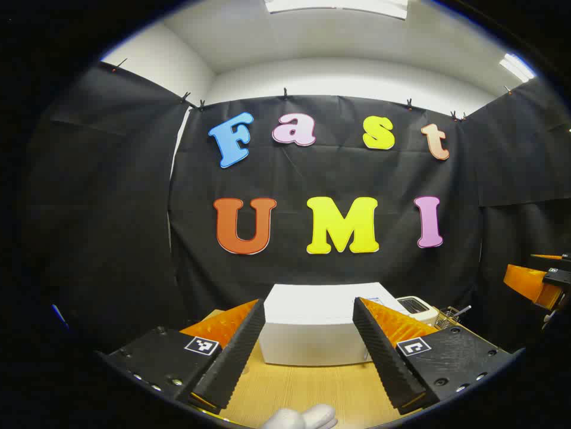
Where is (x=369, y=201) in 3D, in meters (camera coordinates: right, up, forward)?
(0.392, 0.074, 0.831)

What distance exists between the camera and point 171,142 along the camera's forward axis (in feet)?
2.677

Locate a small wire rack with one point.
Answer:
(447, 317)

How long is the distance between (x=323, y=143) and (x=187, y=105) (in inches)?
34.31

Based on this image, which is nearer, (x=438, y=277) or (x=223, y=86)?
(x=438, y=277)

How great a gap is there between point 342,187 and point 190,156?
0.821 metres

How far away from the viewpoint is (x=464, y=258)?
2.208 feet

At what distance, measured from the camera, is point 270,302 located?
1.609 feet

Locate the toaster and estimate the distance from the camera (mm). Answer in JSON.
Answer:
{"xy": [417, 307], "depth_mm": 460}

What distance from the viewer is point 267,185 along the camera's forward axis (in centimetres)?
88.3

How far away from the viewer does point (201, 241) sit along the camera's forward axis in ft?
2.817

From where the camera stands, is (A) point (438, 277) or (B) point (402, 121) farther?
(B) point (402, 121)

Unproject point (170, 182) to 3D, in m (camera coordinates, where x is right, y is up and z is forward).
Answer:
(-0.616, 0.189, 0.863)

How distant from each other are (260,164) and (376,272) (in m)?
0.818

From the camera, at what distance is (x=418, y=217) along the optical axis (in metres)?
0.767

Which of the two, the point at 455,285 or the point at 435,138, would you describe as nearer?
the point at 455,285

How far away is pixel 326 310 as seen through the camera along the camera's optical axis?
42.8cm

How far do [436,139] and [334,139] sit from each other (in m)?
0.645

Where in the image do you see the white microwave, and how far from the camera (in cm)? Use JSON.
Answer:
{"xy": [310, 325], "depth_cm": 36.8}

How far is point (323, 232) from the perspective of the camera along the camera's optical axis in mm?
841
